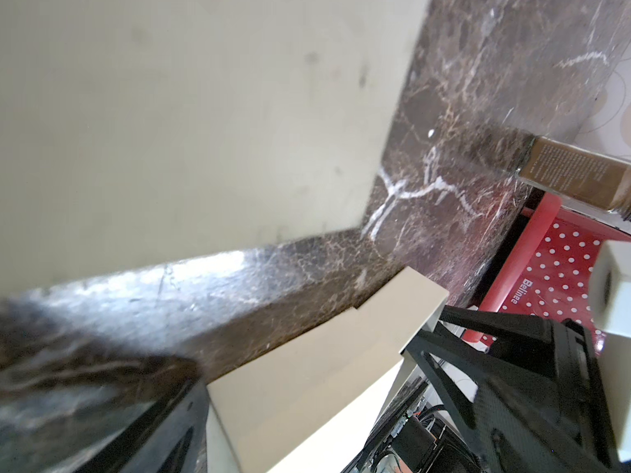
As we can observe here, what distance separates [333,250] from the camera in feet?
0.393

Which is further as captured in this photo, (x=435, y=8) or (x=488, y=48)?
(x=488, y=48)

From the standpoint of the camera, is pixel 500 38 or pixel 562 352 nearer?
pixel 500 38

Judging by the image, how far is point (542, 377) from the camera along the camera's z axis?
5.51 inches

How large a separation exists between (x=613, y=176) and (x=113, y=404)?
34.6 cm

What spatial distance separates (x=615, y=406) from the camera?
121mm

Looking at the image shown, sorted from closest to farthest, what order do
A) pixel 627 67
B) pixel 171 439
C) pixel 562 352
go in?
1. pixel 171 439
2. pixel 562 352
3. pixel 627 67

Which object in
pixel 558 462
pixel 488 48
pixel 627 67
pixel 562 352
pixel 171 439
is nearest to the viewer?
pixel 558 462

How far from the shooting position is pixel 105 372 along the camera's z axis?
0.077 m

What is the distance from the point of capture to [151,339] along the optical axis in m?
0.081

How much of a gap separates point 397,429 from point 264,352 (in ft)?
1.519

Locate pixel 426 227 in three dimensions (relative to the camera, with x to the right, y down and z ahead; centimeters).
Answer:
(7.4, -0.6, 17.8)

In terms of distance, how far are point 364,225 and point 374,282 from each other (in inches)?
1.91

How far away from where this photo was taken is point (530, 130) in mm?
233

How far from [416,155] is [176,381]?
0.128 m

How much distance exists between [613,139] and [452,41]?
1.938 feet

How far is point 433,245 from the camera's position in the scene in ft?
0.661

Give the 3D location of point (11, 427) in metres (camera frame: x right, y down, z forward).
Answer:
(-0.069, 0.041, 0.069)

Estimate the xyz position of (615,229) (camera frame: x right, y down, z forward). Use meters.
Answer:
(0.401, -0.009, 0.334)

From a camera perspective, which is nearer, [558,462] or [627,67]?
[558,462]

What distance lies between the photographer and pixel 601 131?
45.6 centimetres

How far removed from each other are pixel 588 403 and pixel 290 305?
0.534 ft

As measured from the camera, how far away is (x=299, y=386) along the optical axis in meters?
0.109
